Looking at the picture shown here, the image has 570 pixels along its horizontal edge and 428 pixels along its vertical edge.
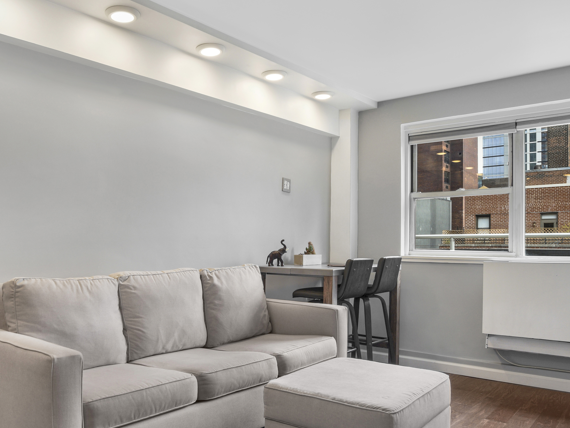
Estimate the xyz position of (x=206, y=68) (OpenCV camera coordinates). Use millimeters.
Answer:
(-591, -1053, 3912)

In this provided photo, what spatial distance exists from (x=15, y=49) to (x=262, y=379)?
2245 millimetres

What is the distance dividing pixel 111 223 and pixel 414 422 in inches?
82.3

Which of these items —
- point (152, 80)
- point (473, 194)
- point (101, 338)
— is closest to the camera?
point (101, 338)

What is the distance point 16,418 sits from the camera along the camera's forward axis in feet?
6.44

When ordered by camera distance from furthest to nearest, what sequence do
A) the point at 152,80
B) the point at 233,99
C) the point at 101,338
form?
1. the point at 233,99
2. the point at 152,80
3. the point at 101,338

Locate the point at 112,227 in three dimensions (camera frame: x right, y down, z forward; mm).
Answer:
(-1102, 88, 3257)

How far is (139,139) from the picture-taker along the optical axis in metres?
3.49

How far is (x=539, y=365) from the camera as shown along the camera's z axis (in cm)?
449

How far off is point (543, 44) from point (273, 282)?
262cm

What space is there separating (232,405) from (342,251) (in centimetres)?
288

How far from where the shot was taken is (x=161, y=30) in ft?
11.0

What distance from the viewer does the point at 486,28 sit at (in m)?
3.69

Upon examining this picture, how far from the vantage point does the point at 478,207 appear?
16.7 feet

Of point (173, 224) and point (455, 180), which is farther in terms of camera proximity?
point (455, 180)

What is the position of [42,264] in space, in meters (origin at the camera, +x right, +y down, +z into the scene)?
(-1.38, 0.29, 2.84)

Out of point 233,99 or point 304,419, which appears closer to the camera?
point 304,419

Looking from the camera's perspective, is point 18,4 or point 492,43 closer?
point 18,4

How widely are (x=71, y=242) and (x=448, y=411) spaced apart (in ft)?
7.24

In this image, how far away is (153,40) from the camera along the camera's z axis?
3.49 m

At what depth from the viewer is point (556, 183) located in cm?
476

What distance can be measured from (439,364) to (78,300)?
345cm

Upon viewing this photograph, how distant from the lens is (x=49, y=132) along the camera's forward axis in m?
2.93
